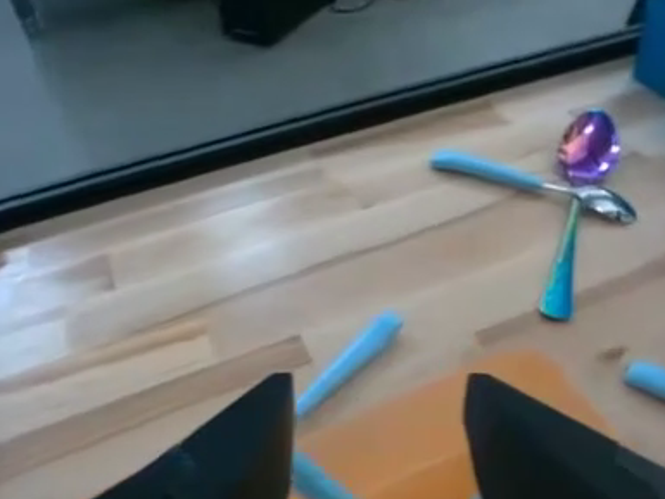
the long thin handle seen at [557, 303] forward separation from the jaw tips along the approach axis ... 23.2cm
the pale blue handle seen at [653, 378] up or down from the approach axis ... down
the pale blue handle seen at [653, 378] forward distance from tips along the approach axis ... 17.7cm
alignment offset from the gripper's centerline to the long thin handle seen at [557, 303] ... 13.1cm right, 6.7cm down
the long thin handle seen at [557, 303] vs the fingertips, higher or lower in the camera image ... higher
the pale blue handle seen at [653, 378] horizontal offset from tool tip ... 16.8cm right
